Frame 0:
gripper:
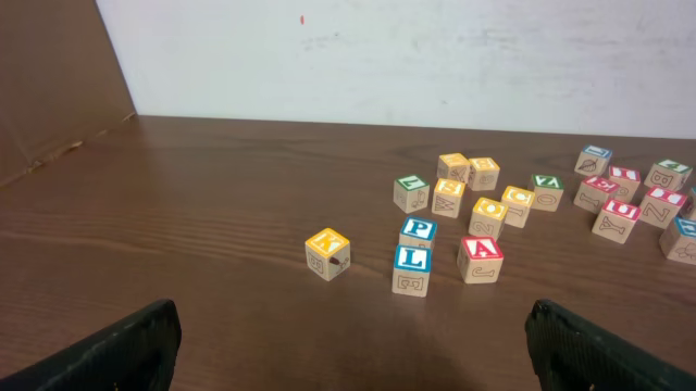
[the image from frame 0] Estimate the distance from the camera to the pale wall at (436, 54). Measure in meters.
The estimated depth of the pale wall at (436, 54) from the camera is 0.54 m.

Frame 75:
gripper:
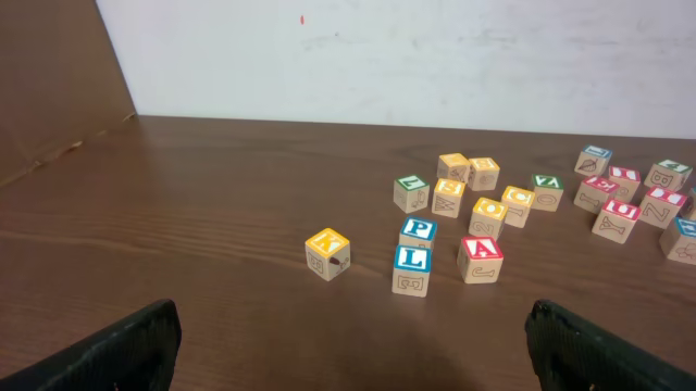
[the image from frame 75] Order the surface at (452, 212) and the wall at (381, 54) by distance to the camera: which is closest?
Between the surface at (452, 212) and the wall at (381, 54), the one that comes first in depth is the surface at (452, 212).

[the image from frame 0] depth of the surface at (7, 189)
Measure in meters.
Seen from the camera, the surface at (7, 189) lies at a depth of 0.46 m.

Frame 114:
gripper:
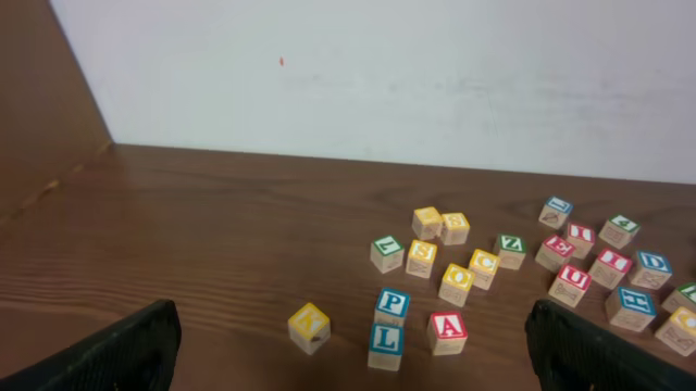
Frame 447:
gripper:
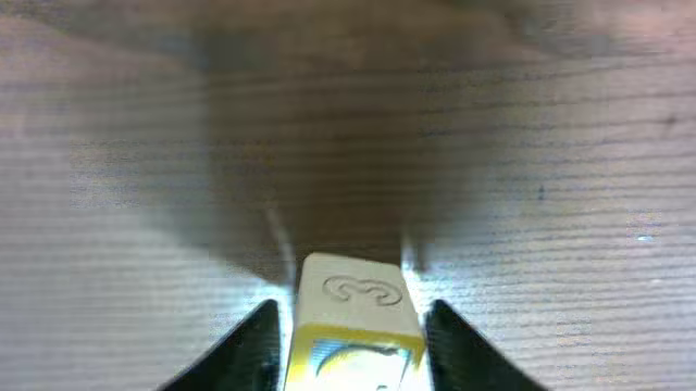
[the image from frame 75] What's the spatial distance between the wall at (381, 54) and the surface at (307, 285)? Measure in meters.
Going straight from the wall at (381, 54) to the surface at (307, 285) covers 0.40 m.

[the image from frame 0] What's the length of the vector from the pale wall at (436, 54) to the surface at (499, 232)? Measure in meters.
A string stretched from the pale wall at (436, 54) to the surface at (499, 232) would measure 0.32 m.

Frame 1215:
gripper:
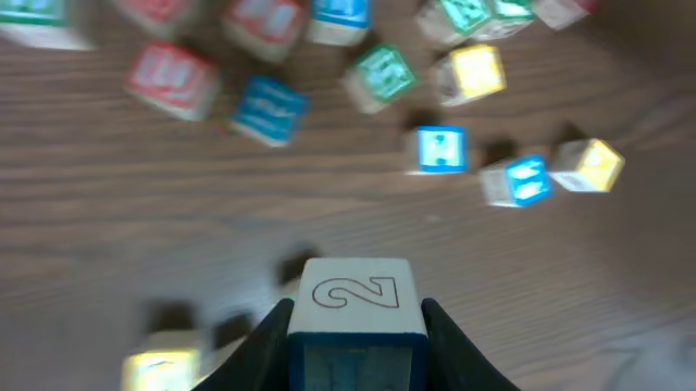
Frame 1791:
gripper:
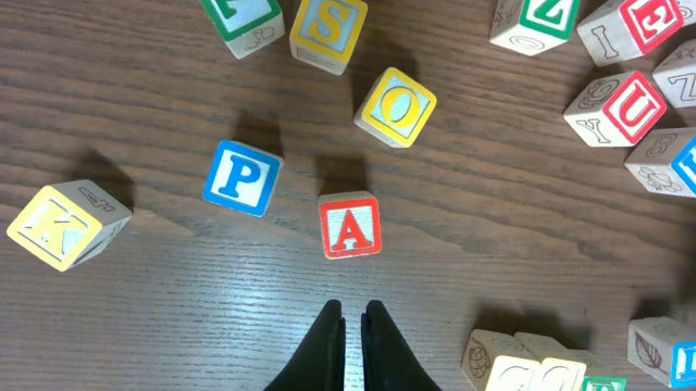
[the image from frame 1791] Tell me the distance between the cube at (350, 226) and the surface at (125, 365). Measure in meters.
The actual distance between the cube at (350, 226) and the surface at (125, 365) is close to 0.16 m.

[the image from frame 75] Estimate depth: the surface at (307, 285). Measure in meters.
The distance between the lens and the surface at (307, 285) is 0.32 m.

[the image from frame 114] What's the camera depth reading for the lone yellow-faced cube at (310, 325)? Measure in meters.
The distance between the lens and the lone yellow-faced cube at (310, 325) is 0.34 m.

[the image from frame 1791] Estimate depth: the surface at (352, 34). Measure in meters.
Looking through the camera, the surface at (352, 34) is about 0.17 m away.

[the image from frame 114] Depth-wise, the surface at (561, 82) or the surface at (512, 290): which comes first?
Of the two, the surface at (561, 82) and the surface at (512, 290), the one nearest the camera is the surface at (512, 290).

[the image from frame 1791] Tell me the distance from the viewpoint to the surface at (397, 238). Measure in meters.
Seen from the camera, the surface at (397, 238) lies at a depth of 0.21 m.

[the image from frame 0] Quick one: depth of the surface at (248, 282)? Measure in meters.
The distance from the camera to the surface at (248, 282) is 0.32 m.

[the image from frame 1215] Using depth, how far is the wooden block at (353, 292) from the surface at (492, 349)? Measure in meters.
The wooden block at (353, 292) and the surface at (492, 349) are 0.24 m apart.

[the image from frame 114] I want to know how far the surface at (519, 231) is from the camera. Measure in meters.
The estimated depth of the surface at (519, 231) from the camera is 0.49 m.

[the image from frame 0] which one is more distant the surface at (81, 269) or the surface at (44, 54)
Between the surface at (81, 269) and the surface at (44, 54), the object deeper in the scene is the surface at (44, 54).

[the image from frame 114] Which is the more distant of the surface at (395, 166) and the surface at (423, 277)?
Given the surface at (395, 166) and the surface at (423, 277), the farther one from the lens is the surface at (395, 166).

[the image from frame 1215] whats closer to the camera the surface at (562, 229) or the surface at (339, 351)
From the camera's viewpoint, the closer of the surface at (562, 229) and the surface at (339, 351) is the surface at (339, 351).

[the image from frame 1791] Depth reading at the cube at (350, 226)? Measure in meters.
The distance between the lens and the cube at (350, 226) is 0.18 m.

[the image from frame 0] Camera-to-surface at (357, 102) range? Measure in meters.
Measured from the camera, the surface at (357, 102) is 0.60 m away.

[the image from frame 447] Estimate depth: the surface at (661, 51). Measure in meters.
Relative to the camera, the surface at (661, 51) sits at a depth of 0.09 m.

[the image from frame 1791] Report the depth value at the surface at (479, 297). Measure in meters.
The scene depth at the surface at (479, 297) is 0.23 m.

